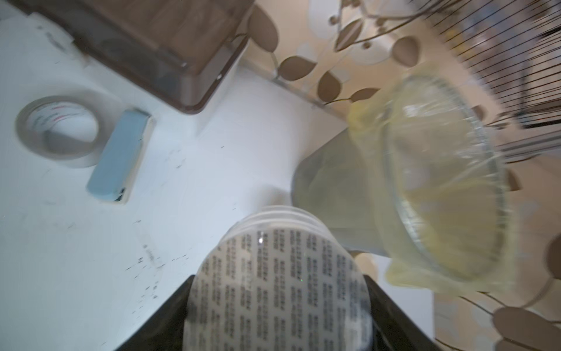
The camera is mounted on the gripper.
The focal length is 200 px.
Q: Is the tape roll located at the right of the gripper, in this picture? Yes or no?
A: No.
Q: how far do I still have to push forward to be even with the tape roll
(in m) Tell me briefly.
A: Approx. 0.255 meters.
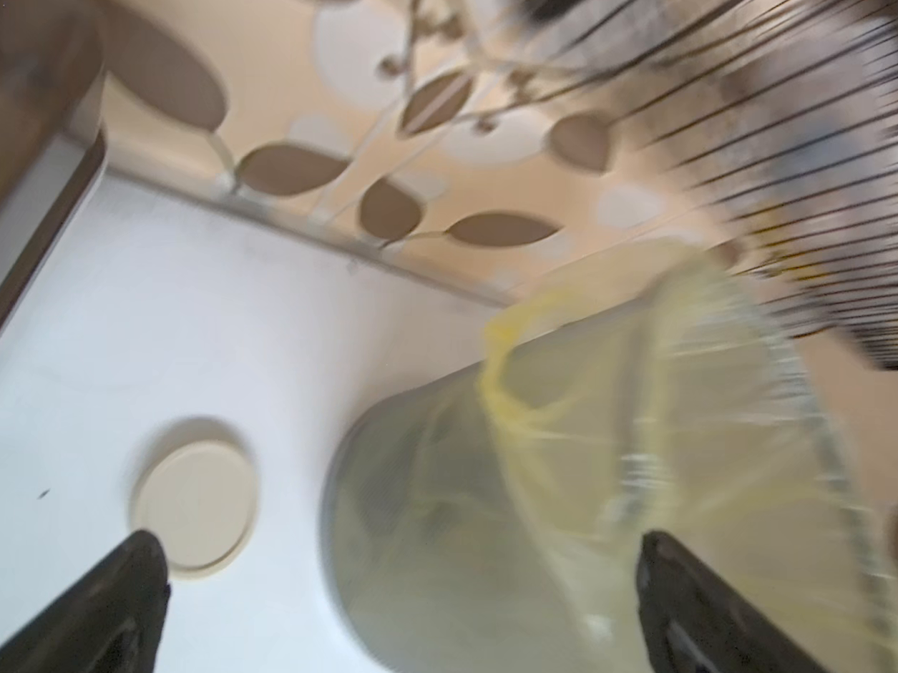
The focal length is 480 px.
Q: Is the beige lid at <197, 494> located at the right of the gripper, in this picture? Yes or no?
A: No.
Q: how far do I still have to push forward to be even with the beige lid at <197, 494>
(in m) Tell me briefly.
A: Approx. 0.173 meters.
